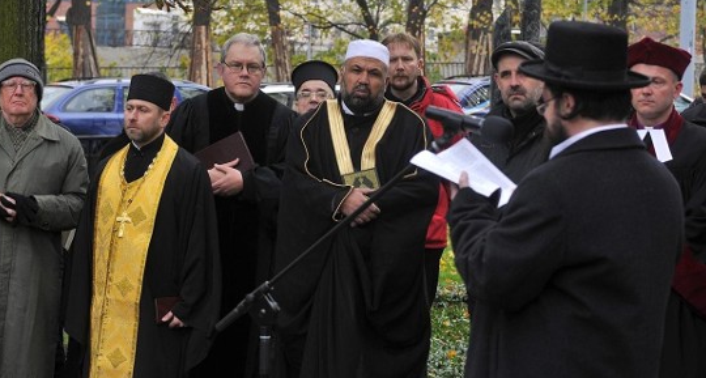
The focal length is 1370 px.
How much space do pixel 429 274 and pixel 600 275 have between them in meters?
3.96

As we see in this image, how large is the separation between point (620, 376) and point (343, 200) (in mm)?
2773

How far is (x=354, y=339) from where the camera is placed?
7.19 meters

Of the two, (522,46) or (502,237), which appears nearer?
(502,237)

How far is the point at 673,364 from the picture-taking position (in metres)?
6.53

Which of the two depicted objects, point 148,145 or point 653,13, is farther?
point 653,13

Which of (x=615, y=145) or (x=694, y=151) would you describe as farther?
(x=694, y=151)

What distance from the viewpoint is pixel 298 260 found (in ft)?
18.4

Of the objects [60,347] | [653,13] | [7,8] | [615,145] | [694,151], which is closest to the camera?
[615,145]

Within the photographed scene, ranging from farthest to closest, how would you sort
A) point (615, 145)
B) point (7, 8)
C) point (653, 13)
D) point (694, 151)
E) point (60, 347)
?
point (653, 13)
point (7, 8)
point (60, 347)
point (694, 151)
point (615, 145)

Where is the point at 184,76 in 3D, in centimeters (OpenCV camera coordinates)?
(-509, -341, 4152)

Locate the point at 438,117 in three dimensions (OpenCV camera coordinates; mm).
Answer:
(308, -259, 4931)

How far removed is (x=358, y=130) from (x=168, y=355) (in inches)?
62.3

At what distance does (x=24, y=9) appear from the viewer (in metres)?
9.46

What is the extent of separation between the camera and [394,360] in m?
7.42

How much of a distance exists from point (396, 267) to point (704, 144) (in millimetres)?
1700

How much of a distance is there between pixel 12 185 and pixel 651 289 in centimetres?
419

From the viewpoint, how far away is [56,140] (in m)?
7.64

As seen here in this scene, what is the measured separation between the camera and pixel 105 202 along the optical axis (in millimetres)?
7344

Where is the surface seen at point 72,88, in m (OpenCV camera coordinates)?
(-4.81, -1.73, 23.53)

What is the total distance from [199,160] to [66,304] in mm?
1067

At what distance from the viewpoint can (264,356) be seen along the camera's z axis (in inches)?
237

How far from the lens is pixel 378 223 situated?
7.22 m
